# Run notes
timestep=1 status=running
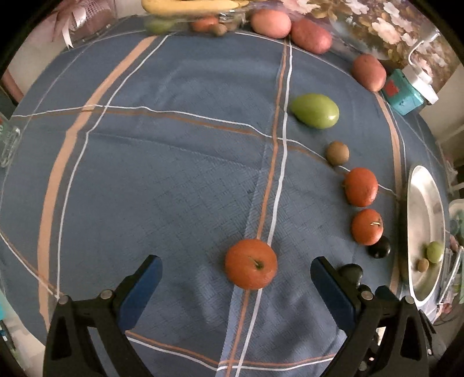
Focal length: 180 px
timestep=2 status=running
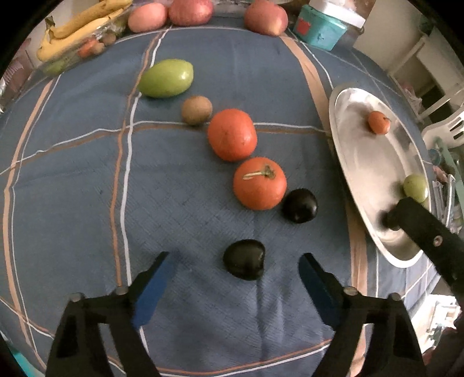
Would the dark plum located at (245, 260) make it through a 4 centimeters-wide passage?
yes
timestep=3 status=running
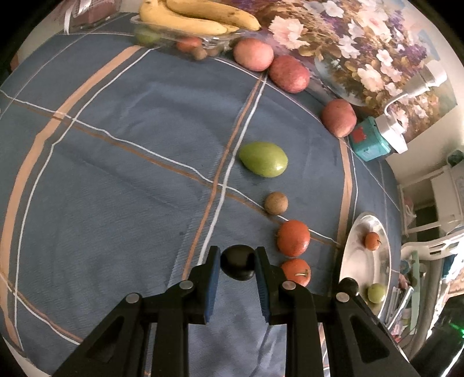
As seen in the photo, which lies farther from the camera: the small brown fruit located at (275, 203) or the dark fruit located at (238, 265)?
the small brown fruit
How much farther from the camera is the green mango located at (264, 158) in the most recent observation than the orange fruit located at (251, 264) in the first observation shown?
6.9 centimeters
